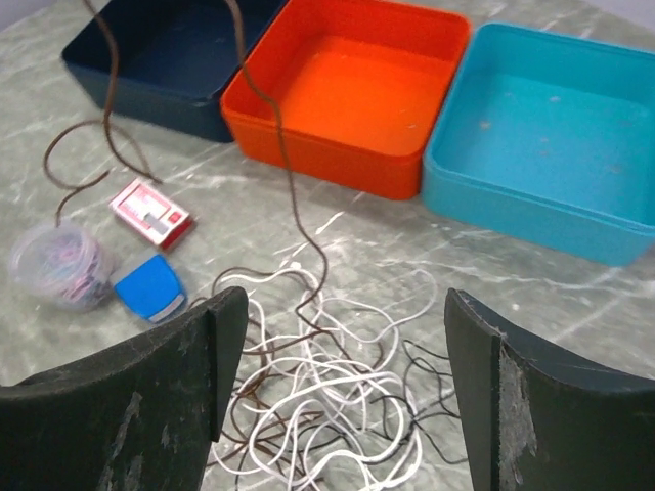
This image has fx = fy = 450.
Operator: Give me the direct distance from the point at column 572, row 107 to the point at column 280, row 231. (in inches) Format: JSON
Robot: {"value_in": 11.9}
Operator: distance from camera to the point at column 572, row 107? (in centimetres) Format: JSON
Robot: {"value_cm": 40.9}
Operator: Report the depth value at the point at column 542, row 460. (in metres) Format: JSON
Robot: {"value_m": 0.066}
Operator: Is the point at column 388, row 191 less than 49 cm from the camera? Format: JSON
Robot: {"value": true}
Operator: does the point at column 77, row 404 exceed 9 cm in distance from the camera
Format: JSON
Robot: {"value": false}
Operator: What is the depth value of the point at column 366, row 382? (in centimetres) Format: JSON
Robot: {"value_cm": 32.1}
